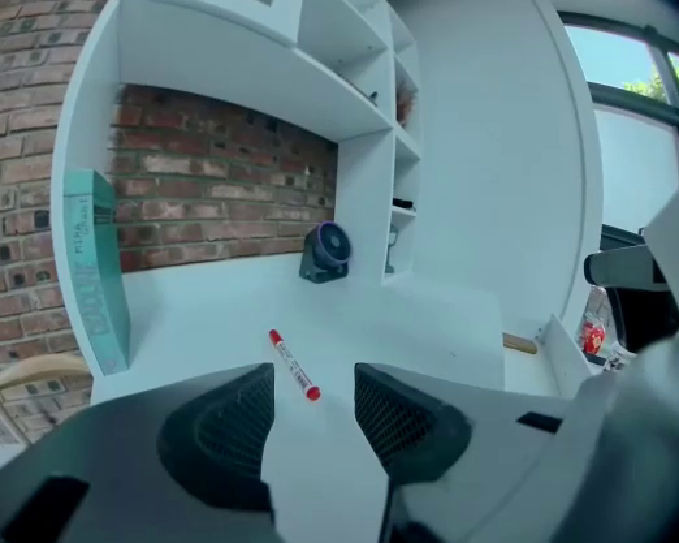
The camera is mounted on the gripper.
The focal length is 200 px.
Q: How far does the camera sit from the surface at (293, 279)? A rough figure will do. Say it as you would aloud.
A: Sixty-one centimetres.
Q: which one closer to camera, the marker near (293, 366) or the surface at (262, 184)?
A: The marker near (293, 366).
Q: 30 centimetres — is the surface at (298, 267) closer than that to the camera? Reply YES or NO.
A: NO.
